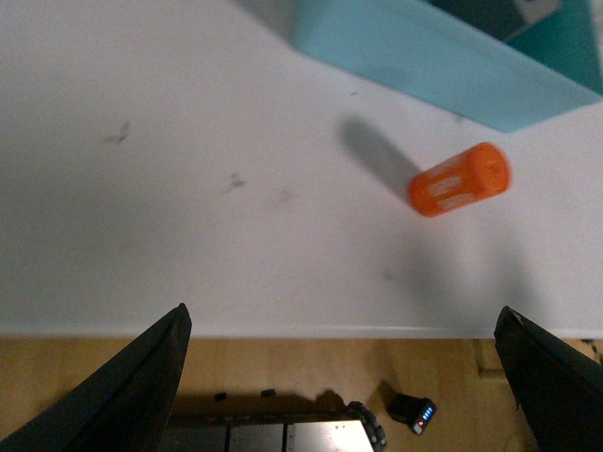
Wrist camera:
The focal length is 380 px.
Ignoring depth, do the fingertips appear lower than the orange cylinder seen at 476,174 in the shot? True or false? True.
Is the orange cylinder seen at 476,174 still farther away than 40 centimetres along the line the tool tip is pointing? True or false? False.
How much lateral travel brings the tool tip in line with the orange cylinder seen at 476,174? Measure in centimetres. 12.9 right
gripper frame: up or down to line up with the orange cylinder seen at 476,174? down
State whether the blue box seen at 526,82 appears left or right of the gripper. right
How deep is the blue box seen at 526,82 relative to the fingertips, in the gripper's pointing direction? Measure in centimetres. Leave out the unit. 29.2
